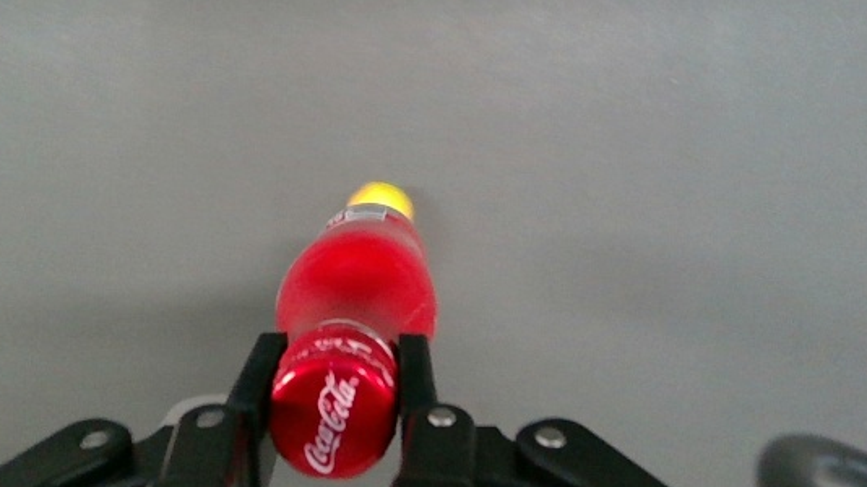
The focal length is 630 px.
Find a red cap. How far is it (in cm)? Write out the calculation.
Pixel: (335, 390)
Edges: (328, 478), (339, 322)
Size in the image = √((339 − 328)² + (478 − 322)²) = 156 px
Physical size ≈ 2.8 cm
Depth = focal length × physical size ÷ size in the image = 630 × 2.8 ÷ 156 = 11.3 cm
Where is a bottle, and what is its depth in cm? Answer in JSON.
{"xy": [356, 291], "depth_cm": 16.2}
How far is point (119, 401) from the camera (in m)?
0.488
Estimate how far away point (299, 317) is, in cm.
15.9
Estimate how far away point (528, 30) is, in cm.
45.6
